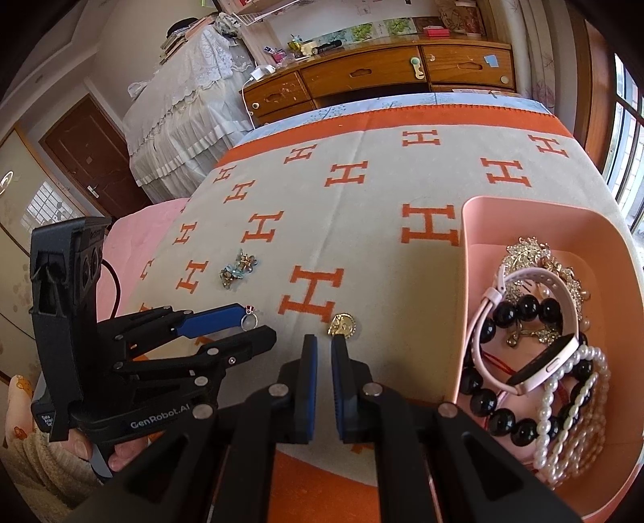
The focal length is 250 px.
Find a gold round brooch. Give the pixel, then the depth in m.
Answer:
(342, 324), 0.164 m

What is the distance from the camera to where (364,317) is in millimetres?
162

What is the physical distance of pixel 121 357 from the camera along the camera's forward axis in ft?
0.35

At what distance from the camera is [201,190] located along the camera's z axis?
41.7 centimetres

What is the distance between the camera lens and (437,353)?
0.13 meters

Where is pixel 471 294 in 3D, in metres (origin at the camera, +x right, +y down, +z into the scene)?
(0.095, 0.011, 0.136)

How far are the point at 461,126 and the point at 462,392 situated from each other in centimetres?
30.7

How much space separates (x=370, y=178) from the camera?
0.24 meters

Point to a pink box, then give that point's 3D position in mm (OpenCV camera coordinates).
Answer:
(482, 225), at (106, -34, 135)

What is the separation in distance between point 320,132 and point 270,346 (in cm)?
34.1

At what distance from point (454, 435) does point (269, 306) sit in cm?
16.9

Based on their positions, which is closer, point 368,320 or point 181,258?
point 368,320

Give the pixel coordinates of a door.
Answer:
(92, 149)

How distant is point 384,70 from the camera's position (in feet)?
2.10

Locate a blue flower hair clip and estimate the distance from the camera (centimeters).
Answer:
[238,268], 23.2 centimeters

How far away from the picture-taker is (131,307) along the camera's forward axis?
0.31 meters

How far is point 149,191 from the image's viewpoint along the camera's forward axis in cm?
176.4

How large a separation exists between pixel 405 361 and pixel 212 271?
21.9 cm

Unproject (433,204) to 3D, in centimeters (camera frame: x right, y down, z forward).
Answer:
(9.5, -6.3, 18.9)

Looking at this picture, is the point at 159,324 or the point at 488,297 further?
the point at 159,324

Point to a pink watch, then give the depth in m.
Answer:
(523,322), 0.106 m
